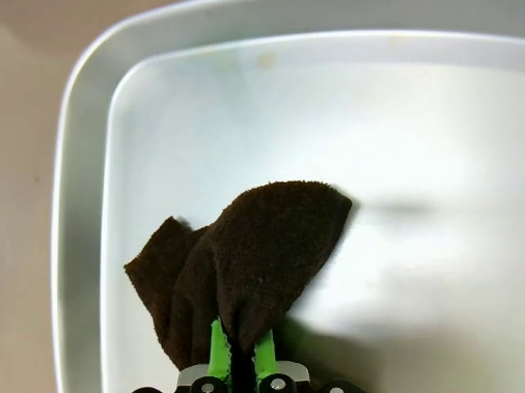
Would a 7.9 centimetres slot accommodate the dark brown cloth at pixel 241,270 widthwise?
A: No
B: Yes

B

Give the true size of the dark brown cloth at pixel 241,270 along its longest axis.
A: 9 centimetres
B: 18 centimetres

A

